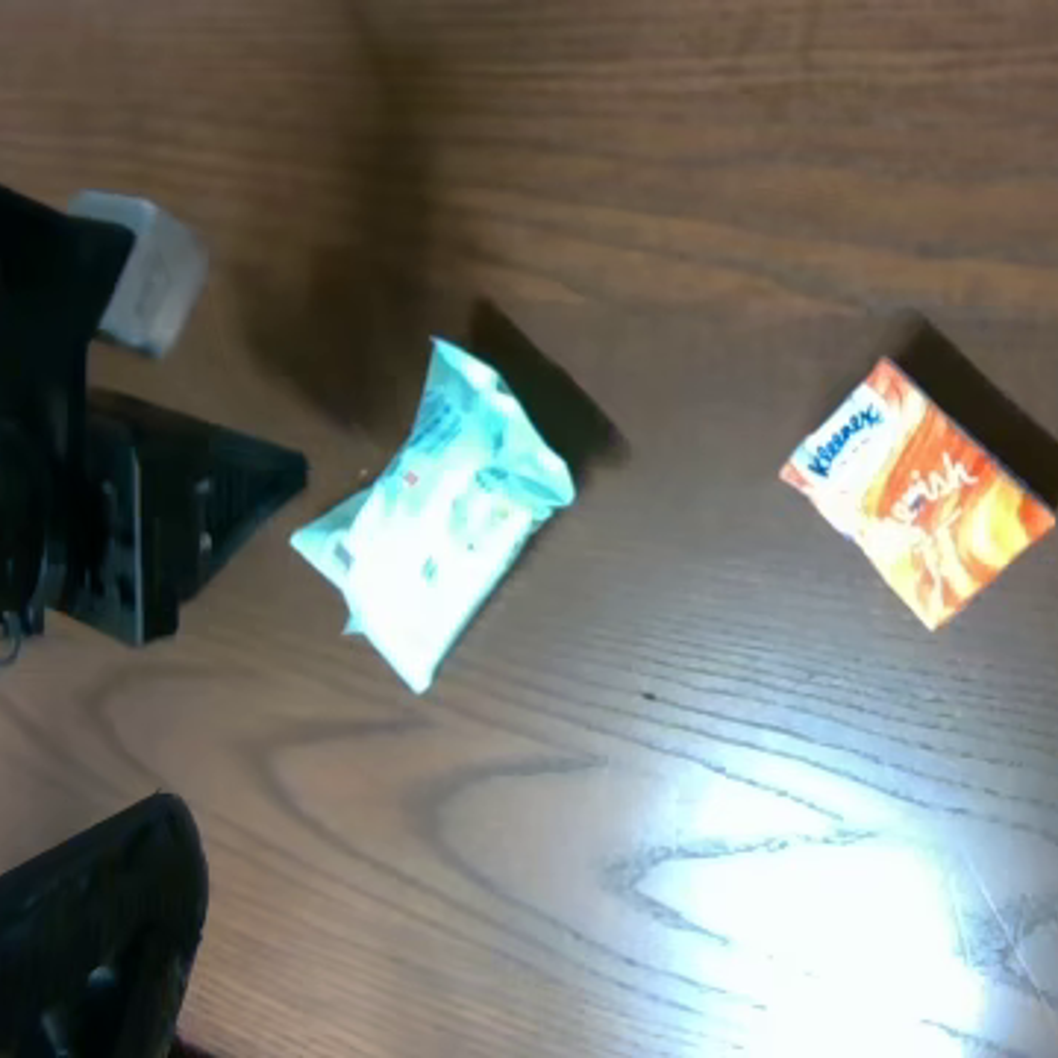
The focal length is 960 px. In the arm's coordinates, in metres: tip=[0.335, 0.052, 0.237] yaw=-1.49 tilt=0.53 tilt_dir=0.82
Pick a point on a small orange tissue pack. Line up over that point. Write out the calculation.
Small orange tissue pack: pixel (903, 483)
Where the gripper would land: (929, 609)
Error right in the picture ≈ -0.009 m
Error up in the picture ≈ 0.040 m
Picture right, in the arm's axes = (cos(yaw), sin(yaw)) = (cos(-1.49), sin(-1.49)) = (0.081, -0.997)
Picture up, in the arm's axes = (-sin(yaw), cos(yaw)) = (0.997, 0.081)
Move = error right × picture right + error up × picture up = -0.009 × (0.081, -0.997) + 0.040 × (0.997, 0.081) = (0.039, 0.012) m
New position = tip + move = (0.335, 0.052) + (0.039, 0.012) = (0.374, 0.064) m
Distance to move = √(0.039² + 0.012²) = 0.041 m
Lined up to begin with (within 0.02 m)? 0.041 ≥ 0.02, so no
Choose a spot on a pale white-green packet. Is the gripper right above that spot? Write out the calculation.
Pale white-green packet: pixel (415, 545)
Where the gripper would land: (929, 609)
Error right in the picture ≈ -0.194 m
Error up in the picture ≈ 0.014 m
Picture right, in the arm's axes = (cos(yaw), sin(yaw)) = (cos(-1.49), sin(-1.49)) = (0.081, -0.997)
Picture up, in the arm's axes = (-sin(yaw), cos(yaw)) = (0.997, 0.081)
Move = error right × picture right + error up × picture up = -0.194 × (0.081, -0.997) + 0.014 × (0.997, 0.081) = (-0.002, 0.195) m
New position = tip + move = (0.335, 0.052) + (-0.002, 0.195) = (0.333, 0.247) m
Distance to move = √((-0.002)² + 0.195²) = 0.195 m
Lined up (within 0.02 m)? 0.195 ≥ 0.02, so no
